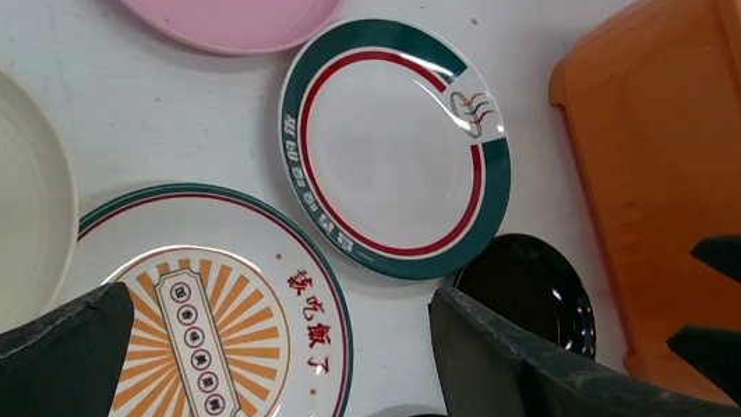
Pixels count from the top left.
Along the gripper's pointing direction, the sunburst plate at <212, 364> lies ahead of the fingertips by 2.7 inches.
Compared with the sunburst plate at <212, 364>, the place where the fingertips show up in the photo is higher.
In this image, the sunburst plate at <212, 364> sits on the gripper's left.
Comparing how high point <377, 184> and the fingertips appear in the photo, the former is higher.
